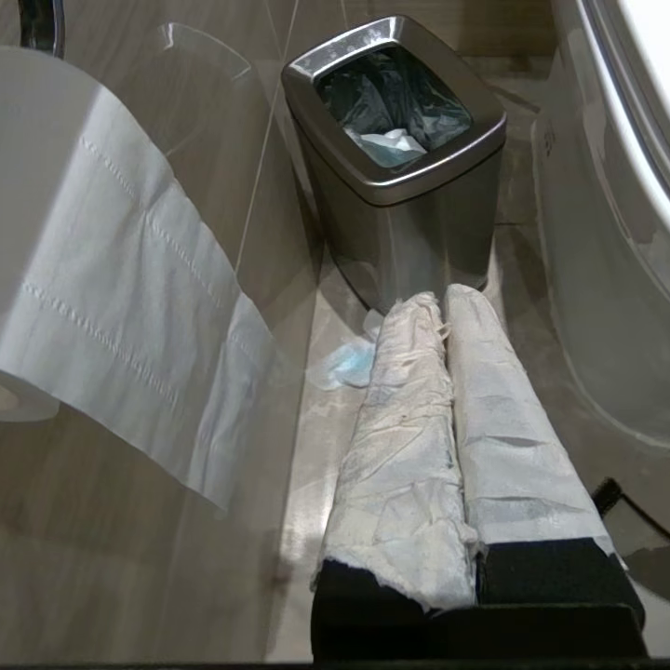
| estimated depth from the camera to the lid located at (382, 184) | 22.8in |
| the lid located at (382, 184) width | 7.2in |
